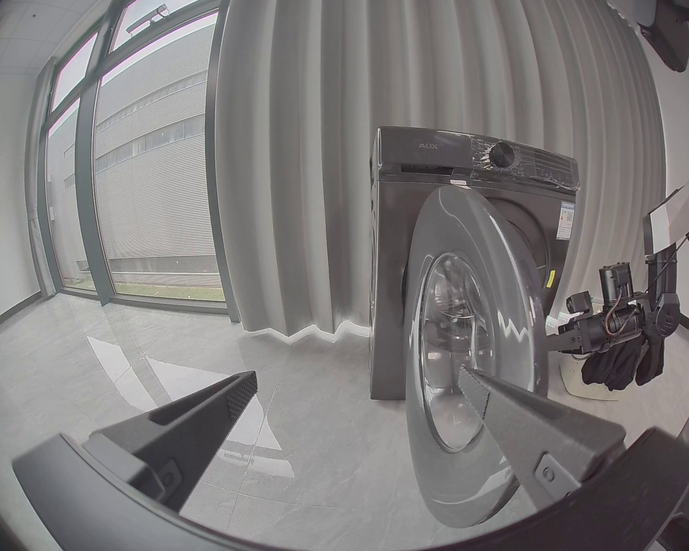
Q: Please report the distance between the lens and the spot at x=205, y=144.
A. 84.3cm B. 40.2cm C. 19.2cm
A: A.
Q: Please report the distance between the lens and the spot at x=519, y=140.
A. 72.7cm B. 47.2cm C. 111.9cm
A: A.
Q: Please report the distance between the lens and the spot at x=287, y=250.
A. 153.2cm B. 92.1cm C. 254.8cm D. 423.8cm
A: B.
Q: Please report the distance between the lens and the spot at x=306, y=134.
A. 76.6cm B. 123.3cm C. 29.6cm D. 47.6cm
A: A.
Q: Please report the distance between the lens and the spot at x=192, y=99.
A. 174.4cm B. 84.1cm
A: B.
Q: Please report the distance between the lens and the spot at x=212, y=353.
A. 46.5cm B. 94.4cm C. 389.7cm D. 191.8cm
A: B.
